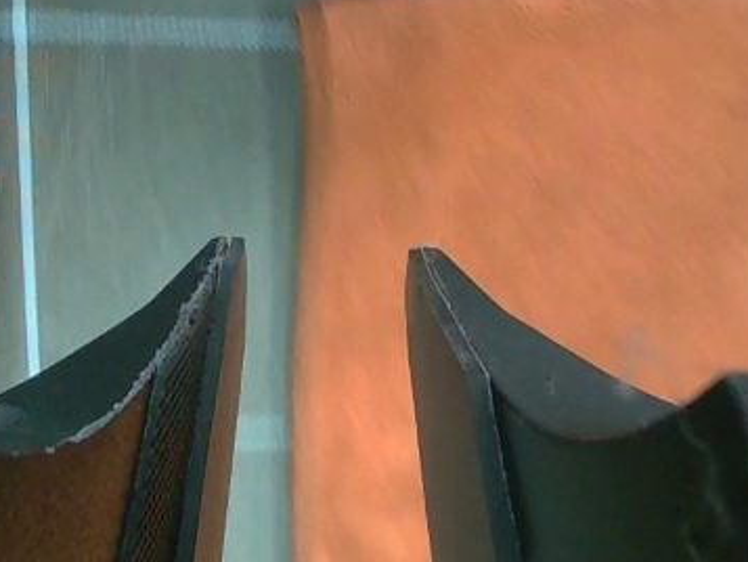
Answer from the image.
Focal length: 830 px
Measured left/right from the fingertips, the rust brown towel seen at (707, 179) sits 10 cm right.
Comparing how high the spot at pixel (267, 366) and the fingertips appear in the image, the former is lower.
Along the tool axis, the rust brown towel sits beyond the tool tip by 5 cm.
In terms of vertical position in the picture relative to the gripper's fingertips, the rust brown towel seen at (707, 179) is further up.
